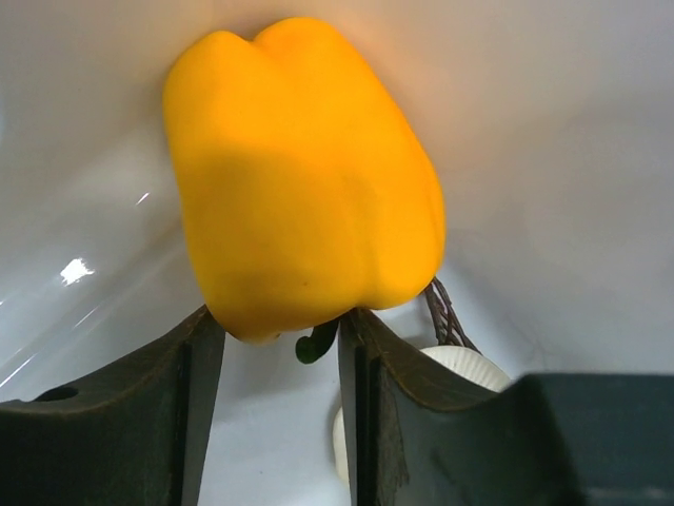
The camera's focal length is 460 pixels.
Q: Find the depth of the point at (147, 370).
A: 8.3 cm
Q: Say whether the point at (463, 268) sits closer to the lens than the point at (311, 310) does. Yes or no?
A: No
Q: Which one is closer to the lens, the point at (193, 233) or the point at (120, 345), in this image?
A: The point at (193, 233)
Q: In this picture, how far from the camera is the point at (167, 391)?
A: 7.8 cm
Q: What distance separates the point at (197, 266) from the camera?
A: 11.4 cm
Q: Measure the point at (193, 233) to the point at (311, 310), straight line.
A: 3.6 cm
